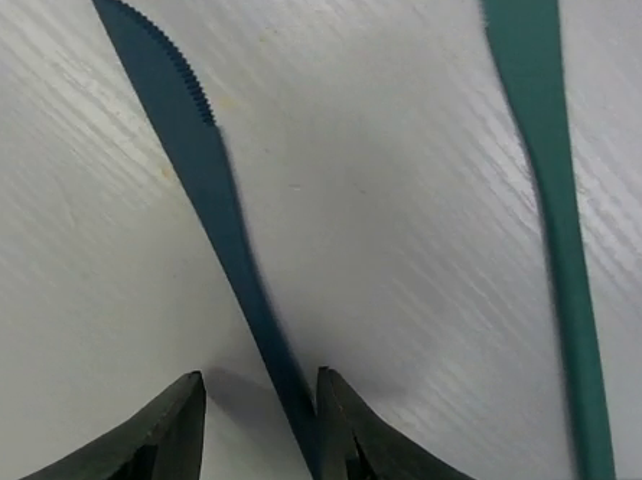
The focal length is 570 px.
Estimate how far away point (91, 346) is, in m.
0.16
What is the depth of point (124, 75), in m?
0.13
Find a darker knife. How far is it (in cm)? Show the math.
Pixel: (205, 146)
Endpoints: (129, 5), (314, 407)
Apparent size = √((314 - 129)² + (407 - 5)²) = 443 px
Physical size ≈ 10.6 cm
Distance = focal length × physical size / apparent size = 570 × 10.6 / 443 = 13.6 cm
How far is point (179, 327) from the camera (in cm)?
15.2
